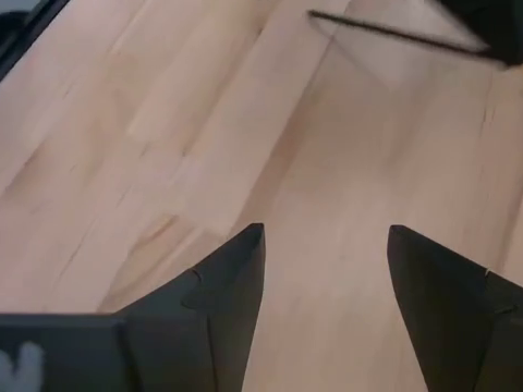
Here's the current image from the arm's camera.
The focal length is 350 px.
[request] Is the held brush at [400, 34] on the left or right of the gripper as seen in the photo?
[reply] Right, as far as I can tell.
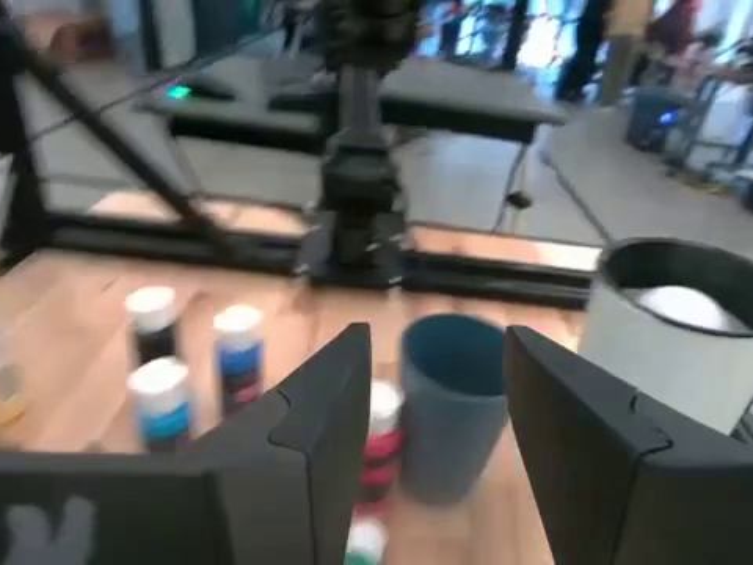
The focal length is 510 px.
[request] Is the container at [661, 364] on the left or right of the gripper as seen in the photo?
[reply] Right, as far as I can tell.
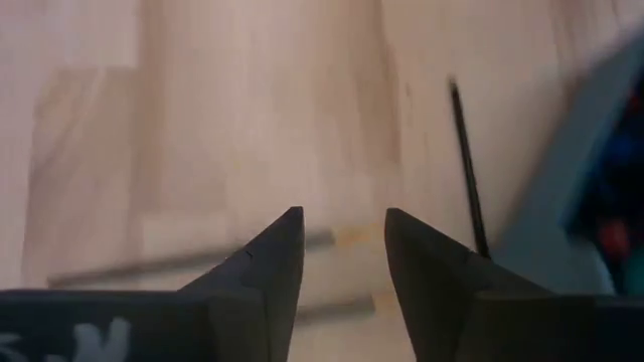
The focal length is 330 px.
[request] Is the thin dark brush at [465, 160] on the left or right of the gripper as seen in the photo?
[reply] Right, as far as I can tell.
